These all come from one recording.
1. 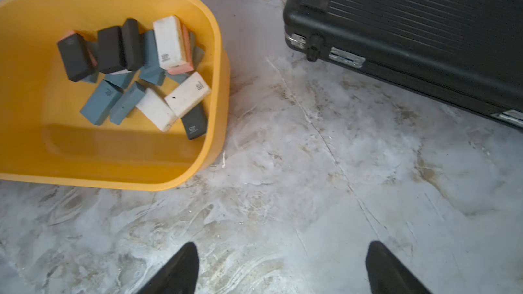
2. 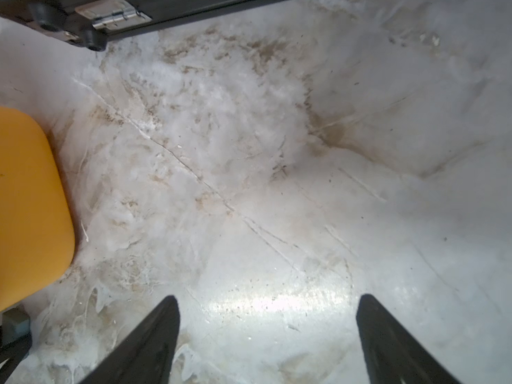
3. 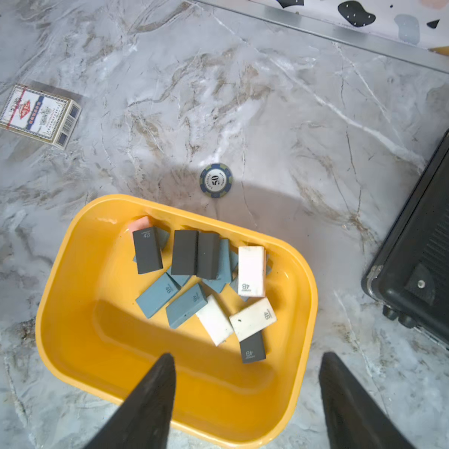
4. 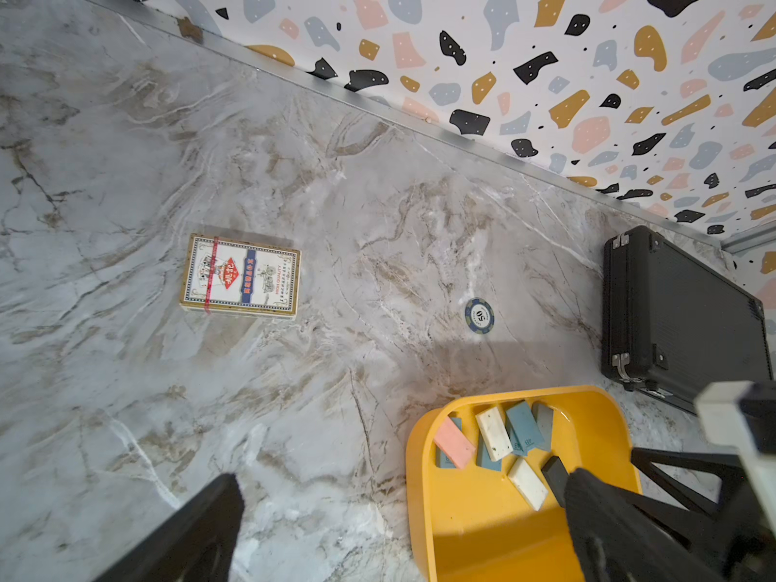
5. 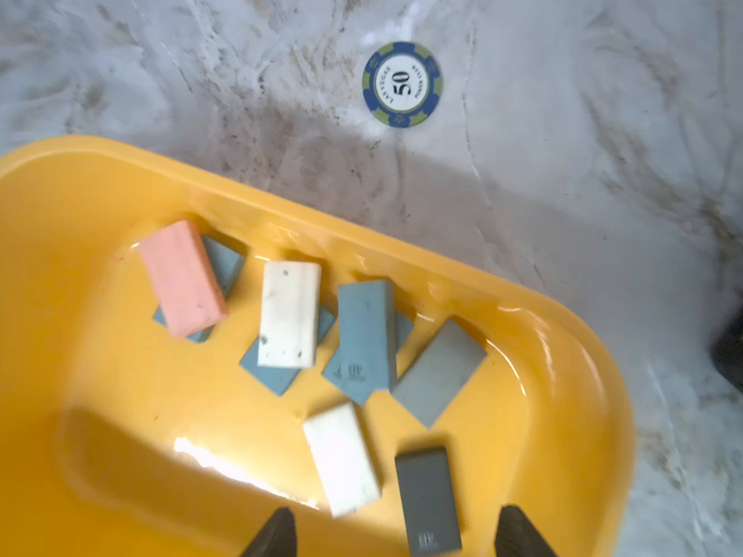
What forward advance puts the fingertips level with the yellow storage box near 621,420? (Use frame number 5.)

approximately 0.036 metres

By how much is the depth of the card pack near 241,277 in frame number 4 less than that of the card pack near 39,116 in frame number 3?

0.044 metres

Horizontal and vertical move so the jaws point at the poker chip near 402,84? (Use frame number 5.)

0.001 metres right; 0.097 metres up

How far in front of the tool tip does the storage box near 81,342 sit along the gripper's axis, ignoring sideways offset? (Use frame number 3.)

approximately 0.117 metres

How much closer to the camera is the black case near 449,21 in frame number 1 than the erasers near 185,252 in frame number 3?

0.085 metres

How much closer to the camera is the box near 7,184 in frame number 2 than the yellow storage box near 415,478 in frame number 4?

0.109 metres

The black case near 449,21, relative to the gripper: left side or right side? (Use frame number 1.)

right

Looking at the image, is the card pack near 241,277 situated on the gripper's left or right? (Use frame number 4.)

left

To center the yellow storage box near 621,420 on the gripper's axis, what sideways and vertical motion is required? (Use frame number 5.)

0.073 metres right; 0.002 metres up

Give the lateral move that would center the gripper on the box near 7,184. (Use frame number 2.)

0.182 metres left

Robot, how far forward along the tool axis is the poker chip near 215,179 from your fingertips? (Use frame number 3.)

approximately 0.232 metres

